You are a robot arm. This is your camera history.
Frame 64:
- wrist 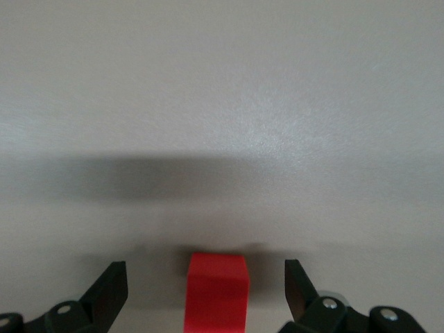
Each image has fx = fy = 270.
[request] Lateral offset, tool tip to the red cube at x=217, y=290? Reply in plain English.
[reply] Taken left-right from the claw, the red cube at x=217, y=290 is located 0.3 inches to the right.
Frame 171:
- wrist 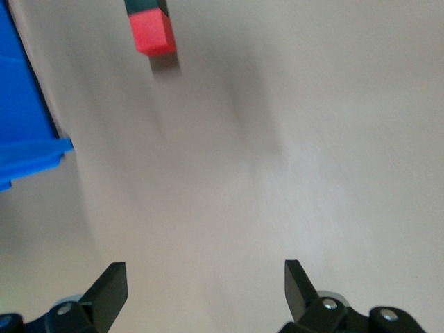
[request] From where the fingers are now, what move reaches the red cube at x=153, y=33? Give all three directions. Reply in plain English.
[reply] In gripper coordinates, the offset from the fingertips to the red cube at x=153, y=33 is 2.3 inches to the left, 7.1 inches up and 5.0 inches forward.
